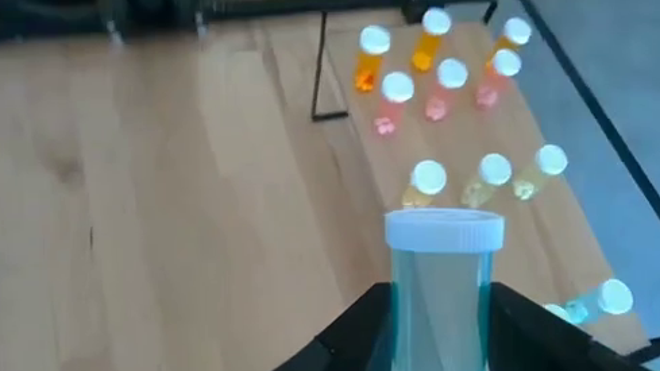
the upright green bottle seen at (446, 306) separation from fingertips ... 1.3 centimeters
